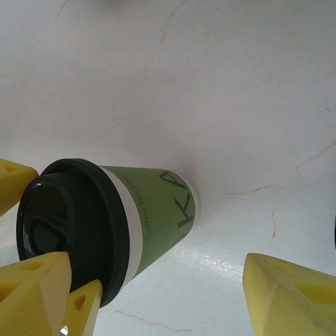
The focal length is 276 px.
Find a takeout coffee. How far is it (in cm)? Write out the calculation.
Position in the image: (148, 220)
Edge pixels: (34, 178), (162, 255)
Size in pixels = √((162 - 34)² + (255 - 178)²) = 149 px
Physical size ≈ 9.1 cm
Depth = focal length · physical size / size in pixels = 276 · 9.1 / 149 = 16.9 cm
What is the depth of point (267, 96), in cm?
19.8
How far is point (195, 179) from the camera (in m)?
0.236
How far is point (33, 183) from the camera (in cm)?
15.1
